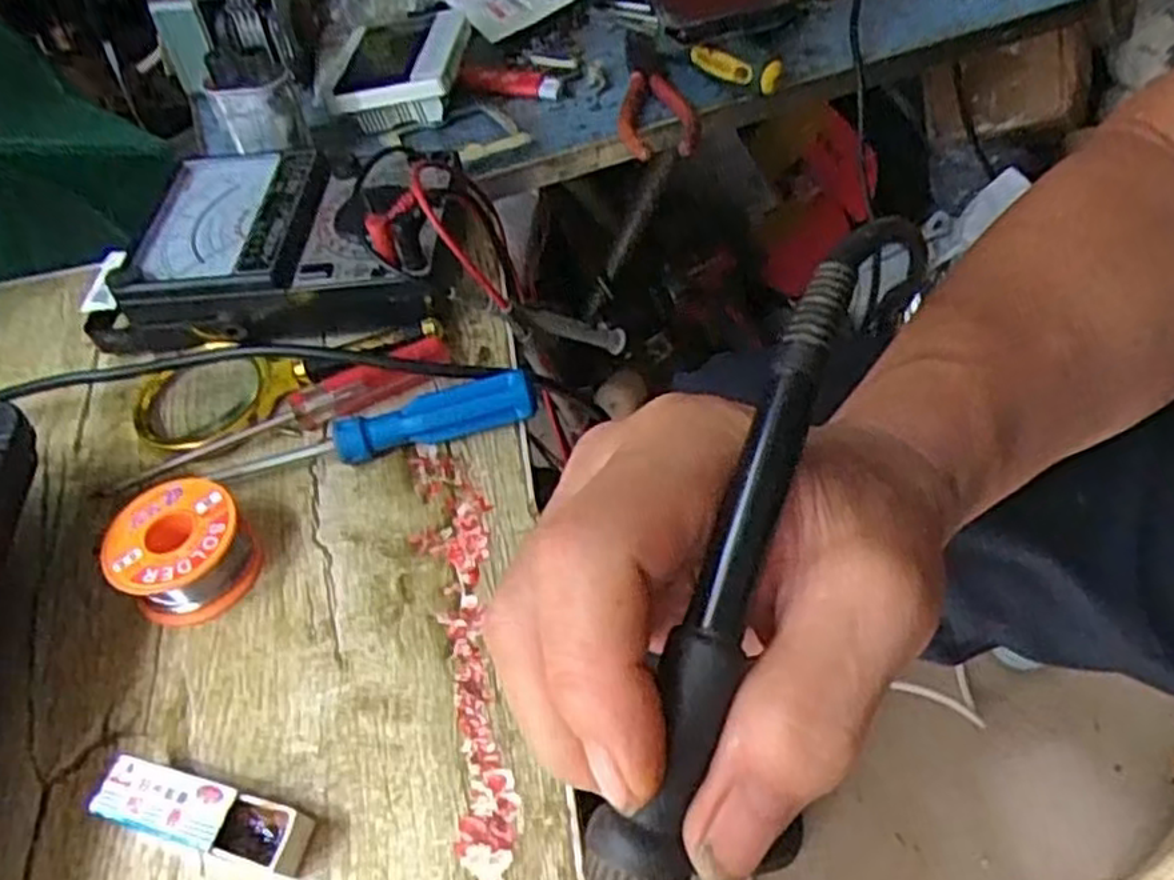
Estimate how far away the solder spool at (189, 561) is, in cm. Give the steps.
Edges: (105, 582), (240, 512)
Real span across the line of sight ≈ 6.3 cm
Span in pixels = √((240 - 105)² + (582 - 512)²) = 152 px
Focal length ≈ 890 px
Depth = focal length × real span / span in pixels = 890 × 6.3 / 152 = 36.9 cm
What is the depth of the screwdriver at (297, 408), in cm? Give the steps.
Edges: (106, 495), (448, 349)
Real span across the line of sight ≈ 17.3 cm
Span in pixels = √((448 - 106)² + (495 - 349)²) = 372 px
Depth = focal length × real span / span in pixels = 890 × 17.3 / 372 = 41.4 cm
